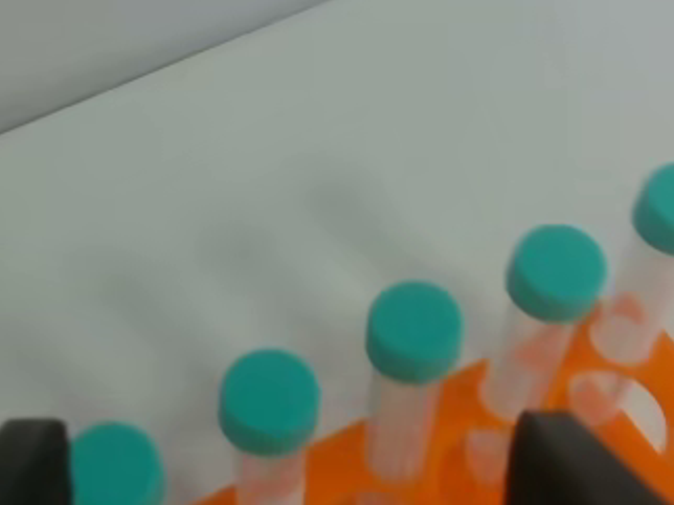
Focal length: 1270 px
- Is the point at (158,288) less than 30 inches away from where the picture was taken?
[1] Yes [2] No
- 1
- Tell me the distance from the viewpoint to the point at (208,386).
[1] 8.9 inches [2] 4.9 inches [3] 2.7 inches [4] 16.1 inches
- 4
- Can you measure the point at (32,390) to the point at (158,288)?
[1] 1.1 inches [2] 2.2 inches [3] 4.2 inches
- 2
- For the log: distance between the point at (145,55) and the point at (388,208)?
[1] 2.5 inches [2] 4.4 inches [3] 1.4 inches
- 2
